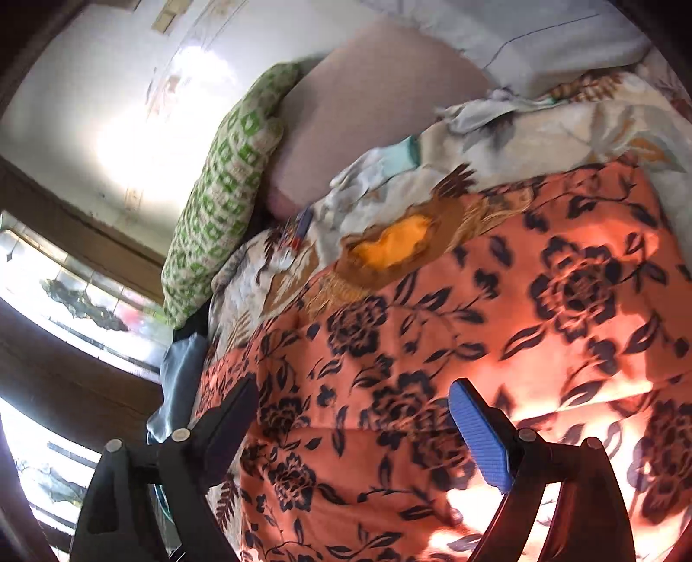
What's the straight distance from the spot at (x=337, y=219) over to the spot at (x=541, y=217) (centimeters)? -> 30.5 centimeters
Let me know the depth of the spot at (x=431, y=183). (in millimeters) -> 293 millimeters
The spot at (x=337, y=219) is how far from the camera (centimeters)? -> 40.9 centimeters
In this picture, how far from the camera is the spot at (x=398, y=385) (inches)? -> 8.4 inches
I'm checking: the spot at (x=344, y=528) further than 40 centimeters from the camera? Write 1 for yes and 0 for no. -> 0
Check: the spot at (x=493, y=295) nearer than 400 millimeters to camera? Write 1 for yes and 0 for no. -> 1
